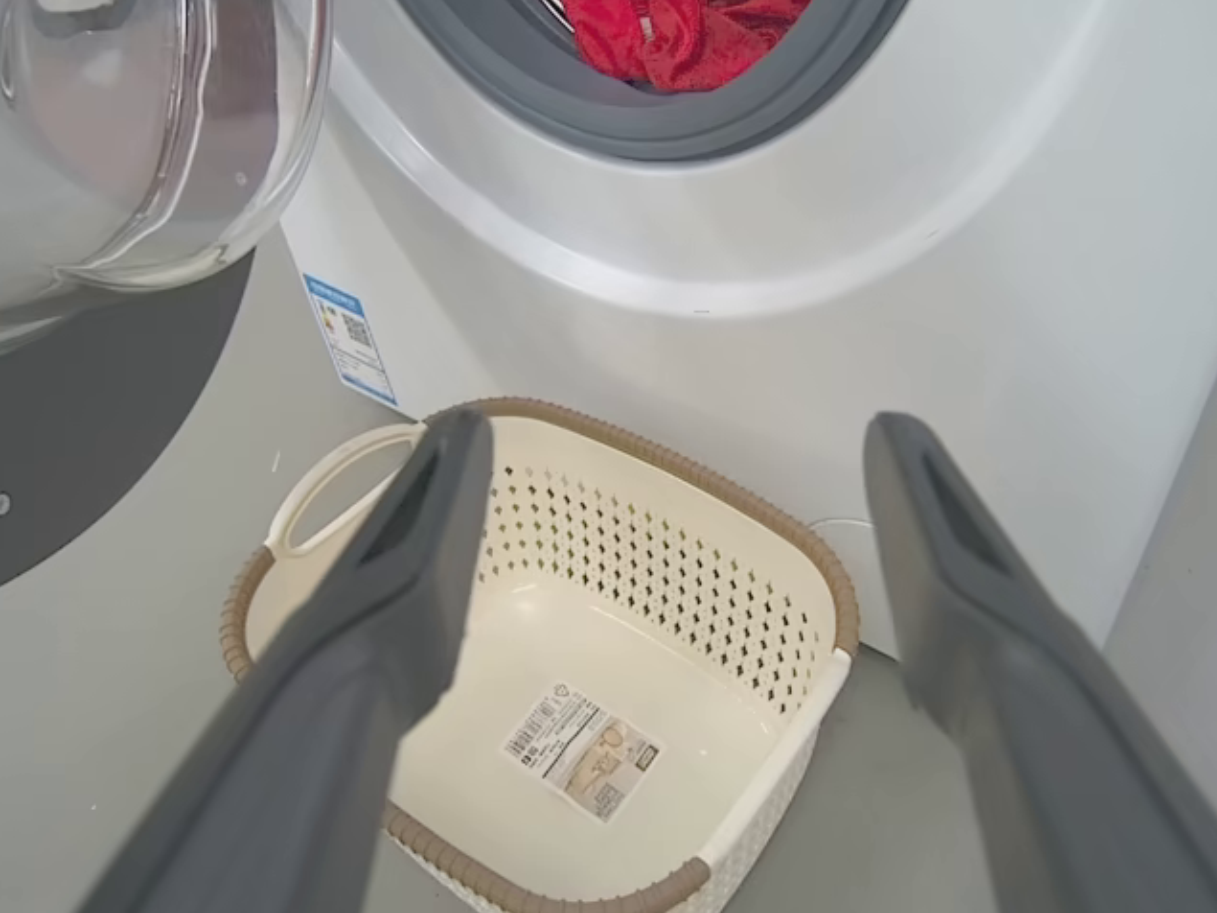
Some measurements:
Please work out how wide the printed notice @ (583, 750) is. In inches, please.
Approx. 2.1 inches

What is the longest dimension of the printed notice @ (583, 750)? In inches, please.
Approx. 3.2 inches

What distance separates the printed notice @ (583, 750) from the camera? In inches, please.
Approx. 22.2 inches

